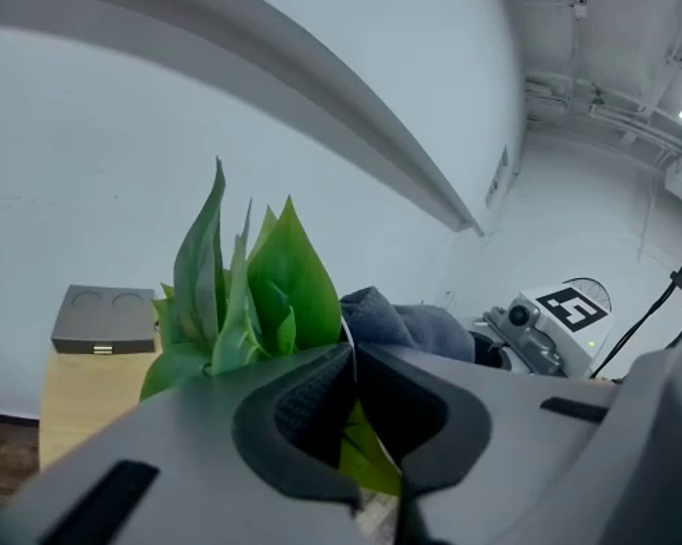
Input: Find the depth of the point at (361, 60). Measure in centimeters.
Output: 32.9 cm
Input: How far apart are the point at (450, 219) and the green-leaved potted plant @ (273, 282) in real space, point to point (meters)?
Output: 1.705 m
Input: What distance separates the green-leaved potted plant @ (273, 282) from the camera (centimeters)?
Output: 11.3 cm
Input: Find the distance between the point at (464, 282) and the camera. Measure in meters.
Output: 2.290 m
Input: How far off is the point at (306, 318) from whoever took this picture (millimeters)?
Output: 114 mm
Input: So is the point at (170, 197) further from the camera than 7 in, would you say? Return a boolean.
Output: true
